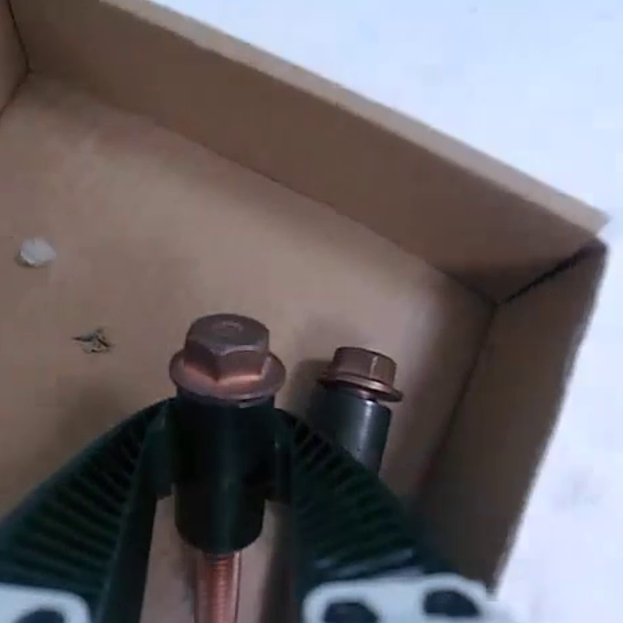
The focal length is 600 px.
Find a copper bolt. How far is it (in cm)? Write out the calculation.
Position in the image: (226, 360)
Endpoints: (183, 346), (284, 375)
Apparent size = sqrt((284 - 183)^2 + (375 - 346)^2) = 105 px
Actual size: about 2.0 cm
Depth = focal length * actual size / apparent size = 600 * 2.0 / 105 = 11.4 cm
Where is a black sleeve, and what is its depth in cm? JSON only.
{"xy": [218, 475], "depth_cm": 11.7}
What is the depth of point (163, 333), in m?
0.155
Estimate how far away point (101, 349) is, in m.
0.154
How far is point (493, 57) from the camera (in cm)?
18.2
